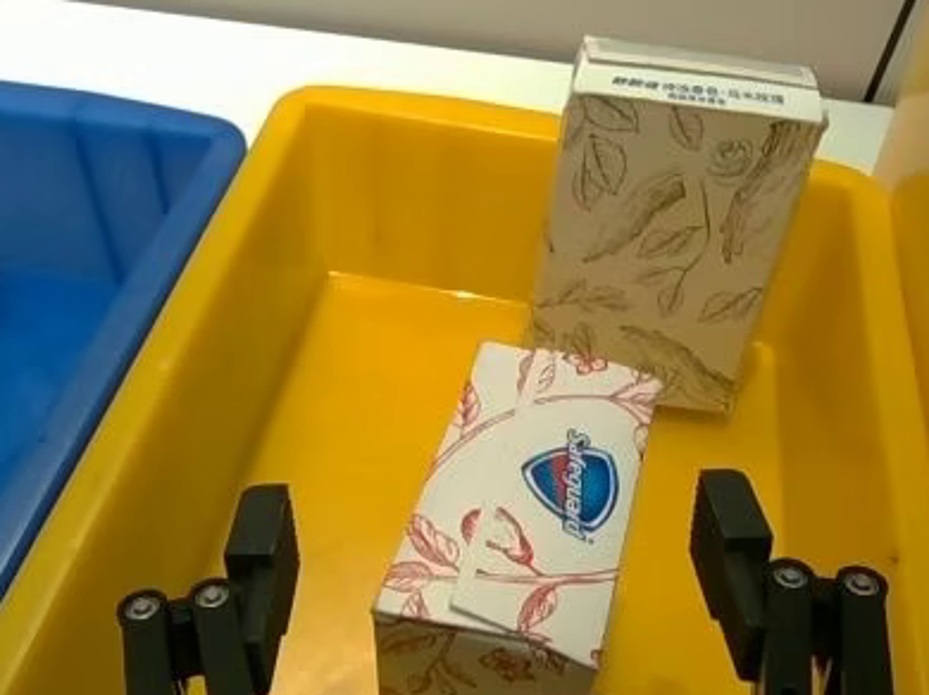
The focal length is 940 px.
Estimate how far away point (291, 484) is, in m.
0.274
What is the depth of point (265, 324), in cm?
27.3
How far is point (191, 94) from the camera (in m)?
0.406
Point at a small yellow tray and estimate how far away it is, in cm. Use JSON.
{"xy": [229, 382], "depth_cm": 25.0}
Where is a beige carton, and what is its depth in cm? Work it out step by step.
Location: (675, 224)
Edges: (553, 189), (781, 249)
Size in the image = sqrt((781 - 553)^2 + (249 - 189)^2) = 236 px
Real size ≈ 6.3 cm
Depth = focal length * real size / size in the image = 940 * 6.3 / 236 = 25.1 cm
